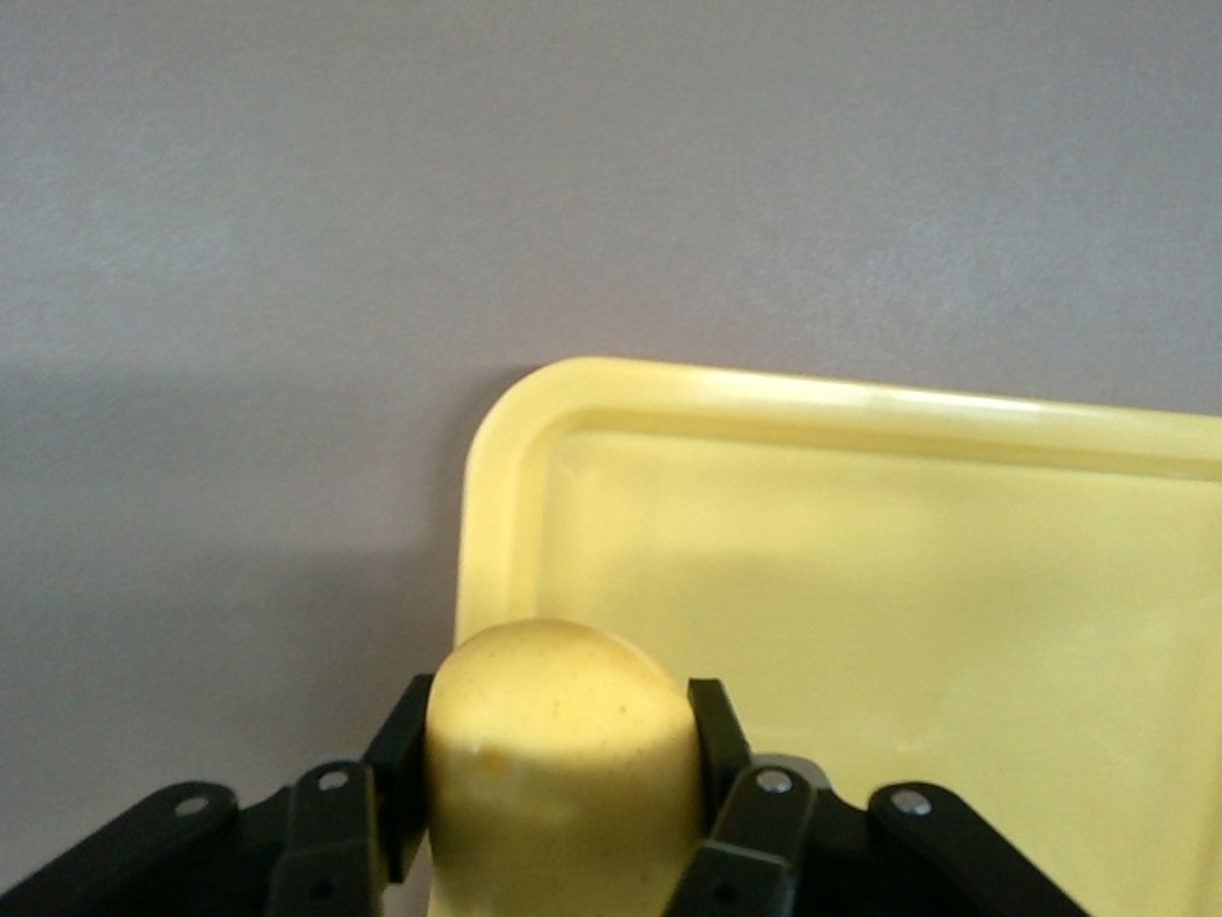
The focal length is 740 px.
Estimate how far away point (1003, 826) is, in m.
0.264
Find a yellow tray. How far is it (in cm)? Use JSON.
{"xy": [957, 591], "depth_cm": 25.2}
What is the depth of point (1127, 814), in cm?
26.9
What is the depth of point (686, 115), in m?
0.224
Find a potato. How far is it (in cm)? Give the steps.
Pixel: (562, 753)
Edge pixels: (428, 767), (697, 767)
Size in pixels = 697 - 428 = 269 px
Actual size ≈ 4.6 cm
Distance = focal length × actual size / size in pixels = 740 × 4.6 / 269 = 12.7 cm
